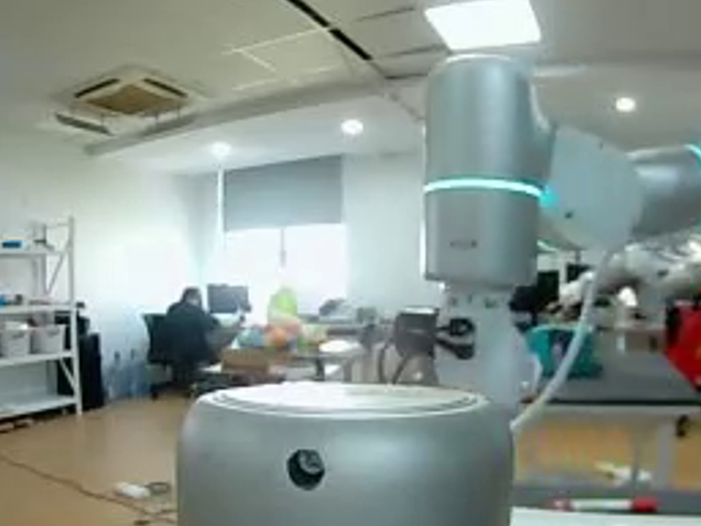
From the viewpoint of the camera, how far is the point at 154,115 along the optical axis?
4.61 meters

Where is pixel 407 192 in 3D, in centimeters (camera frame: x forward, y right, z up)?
(527.0, 52.3, 65.4)

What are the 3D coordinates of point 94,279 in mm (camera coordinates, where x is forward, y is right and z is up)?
(5097, -2425, -121)

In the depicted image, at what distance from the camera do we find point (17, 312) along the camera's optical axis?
14.069ft

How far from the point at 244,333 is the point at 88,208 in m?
3.45

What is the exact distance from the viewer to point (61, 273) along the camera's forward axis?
15.620 feet

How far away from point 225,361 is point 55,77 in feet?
8.61

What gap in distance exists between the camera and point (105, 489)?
2.79 meters

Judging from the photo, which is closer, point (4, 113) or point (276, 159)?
point (4, 113)

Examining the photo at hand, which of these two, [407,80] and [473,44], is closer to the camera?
[473,44]

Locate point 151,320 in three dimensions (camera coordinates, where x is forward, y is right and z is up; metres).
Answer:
(5.488, -1.979, -0.547)

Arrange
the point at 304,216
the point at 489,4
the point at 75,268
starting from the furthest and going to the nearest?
the point at 304,216 → the point at 75,268 → the point at 489,4

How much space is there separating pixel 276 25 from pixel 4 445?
3.39m

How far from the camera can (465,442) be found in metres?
0.08

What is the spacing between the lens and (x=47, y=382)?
4496 mm

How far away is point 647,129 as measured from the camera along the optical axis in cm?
456.2

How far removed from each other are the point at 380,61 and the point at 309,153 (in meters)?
1.83

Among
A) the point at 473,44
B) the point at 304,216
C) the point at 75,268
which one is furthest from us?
the point at 304,216

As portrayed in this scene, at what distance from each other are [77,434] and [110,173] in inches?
104.33

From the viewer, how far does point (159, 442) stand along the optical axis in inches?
148.62

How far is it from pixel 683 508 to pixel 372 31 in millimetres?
3299

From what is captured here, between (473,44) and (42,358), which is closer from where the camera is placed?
(473,44)

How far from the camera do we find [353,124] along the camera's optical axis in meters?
4.83
